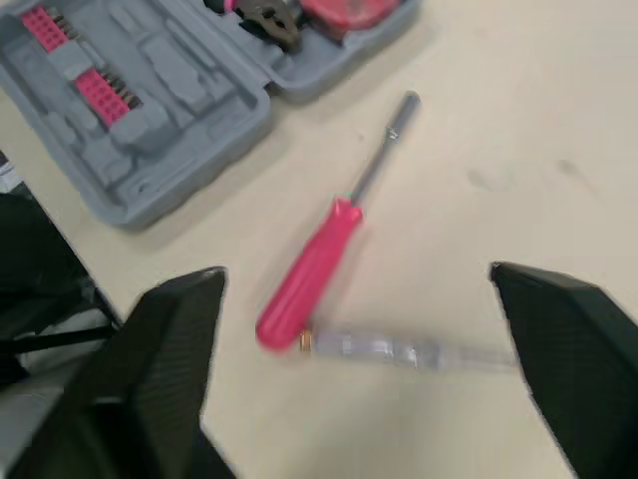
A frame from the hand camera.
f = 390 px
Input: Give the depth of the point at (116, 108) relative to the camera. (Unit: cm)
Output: 24.0 centimeters
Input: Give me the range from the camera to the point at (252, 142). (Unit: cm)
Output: 23.8 centimeters
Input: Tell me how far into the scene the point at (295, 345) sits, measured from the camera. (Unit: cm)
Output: 20.0 centimeters
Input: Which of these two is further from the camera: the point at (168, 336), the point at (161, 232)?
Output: the point at (161, 232)
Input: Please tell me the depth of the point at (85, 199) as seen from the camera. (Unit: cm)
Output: 21.9 centimeters
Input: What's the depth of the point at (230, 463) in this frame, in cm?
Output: 18.4 centimeters
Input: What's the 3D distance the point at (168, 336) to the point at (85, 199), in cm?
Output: 19.2 centimeters
